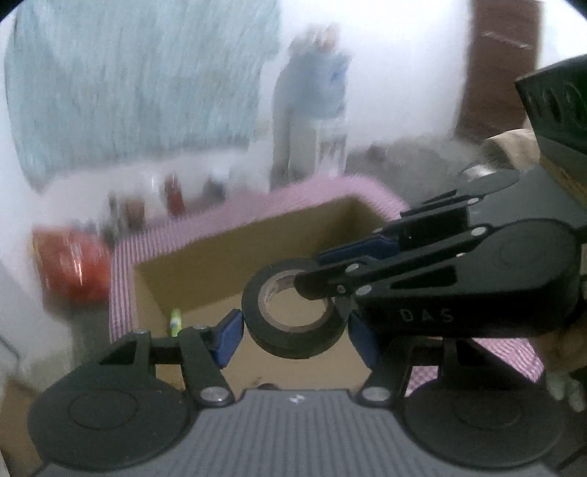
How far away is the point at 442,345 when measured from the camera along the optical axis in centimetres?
8.0

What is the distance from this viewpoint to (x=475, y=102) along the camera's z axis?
2.102 m

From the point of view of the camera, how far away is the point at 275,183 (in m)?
1.544

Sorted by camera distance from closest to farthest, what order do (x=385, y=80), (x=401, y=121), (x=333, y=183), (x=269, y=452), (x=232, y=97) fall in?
(x=269, y=452) < (x=333, y=183) < (x=232, y=97) < (x=385, y=80) < (x=401, y=121)

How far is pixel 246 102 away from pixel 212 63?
0.284 m

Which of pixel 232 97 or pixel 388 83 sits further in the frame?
pixel 388 83

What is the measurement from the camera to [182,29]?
0.839 meters

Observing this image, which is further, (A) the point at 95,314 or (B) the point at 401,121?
(B) the point at 401,121

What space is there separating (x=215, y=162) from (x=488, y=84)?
107.85 inches

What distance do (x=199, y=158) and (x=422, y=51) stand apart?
6.115 feet

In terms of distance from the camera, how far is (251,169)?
4.961 feet

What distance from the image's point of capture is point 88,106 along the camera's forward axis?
2.613 feet

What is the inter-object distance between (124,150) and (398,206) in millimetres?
1174

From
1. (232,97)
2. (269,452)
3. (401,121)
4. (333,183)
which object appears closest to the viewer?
(269,452)

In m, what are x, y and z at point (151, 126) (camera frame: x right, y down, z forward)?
(-0.660, -0.571, 1.043)

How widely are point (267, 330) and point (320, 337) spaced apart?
0.083 feet

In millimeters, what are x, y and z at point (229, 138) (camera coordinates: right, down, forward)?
(-341, -579, 1319)

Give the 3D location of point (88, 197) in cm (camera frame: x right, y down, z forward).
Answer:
(-98.3, -24.9, 101.1)

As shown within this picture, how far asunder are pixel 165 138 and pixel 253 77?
0.533 metres

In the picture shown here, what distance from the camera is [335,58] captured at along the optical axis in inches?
43.42

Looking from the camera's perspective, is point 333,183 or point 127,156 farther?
point 127,156

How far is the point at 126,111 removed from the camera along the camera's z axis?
92.7 centimetres

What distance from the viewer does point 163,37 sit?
0.817 metres
